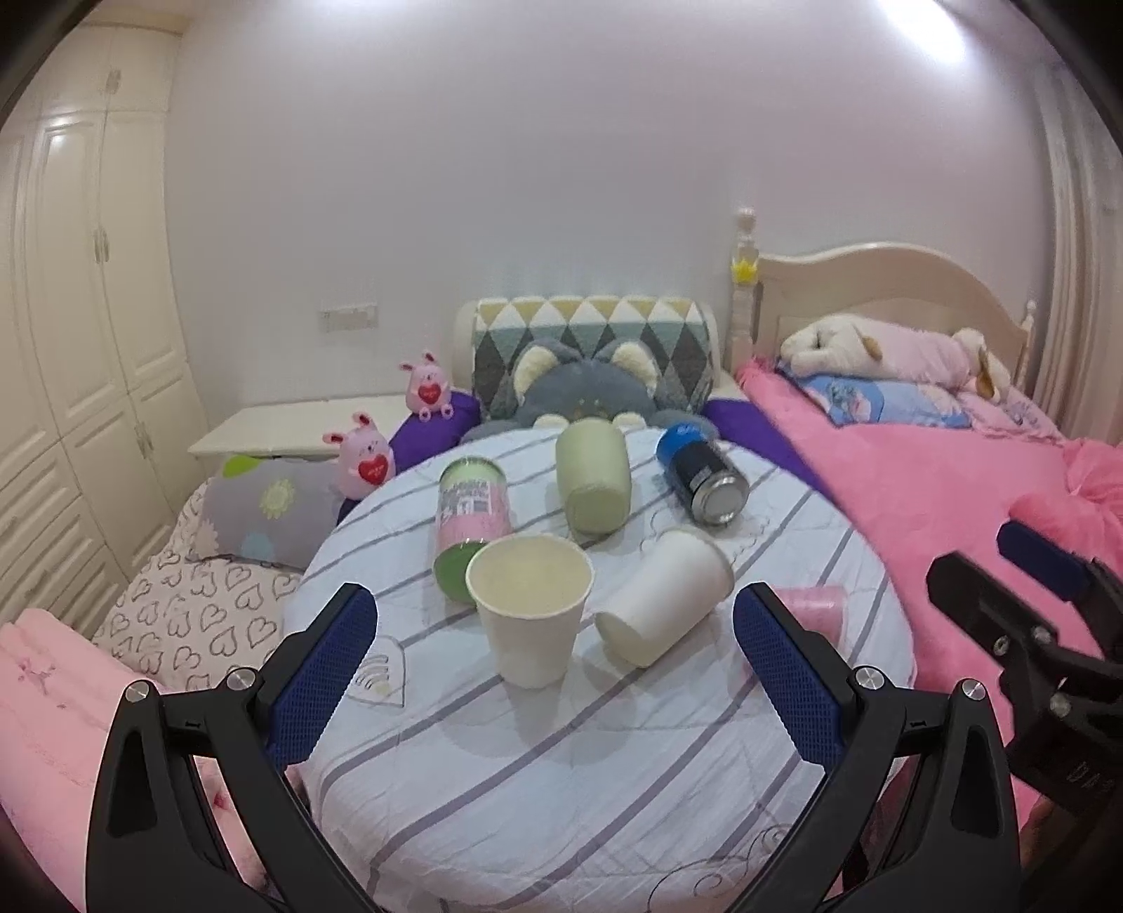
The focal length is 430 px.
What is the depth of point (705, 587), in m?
0.27
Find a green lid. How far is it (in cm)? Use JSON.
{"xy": [450, 569], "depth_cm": 30.3}
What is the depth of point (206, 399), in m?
1.46
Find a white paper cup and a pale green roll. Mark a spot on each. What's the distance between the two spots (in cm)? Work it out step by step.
White paper cup: at (528, 584), depth ~ 24.6 cm
Pale green roll: at (594, 473), depth ~ 38.7 cm
Gap across the image ~ 8.0 cm
Depth gap = 38.7 - 24.6 = 14.1 cm
Total distance = sqrt(gap across the image**2 + depth gap**2) = sqrt(8.0**2 + 14.1**2) = 16.2 cm
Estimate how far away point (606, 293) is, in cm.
122.0
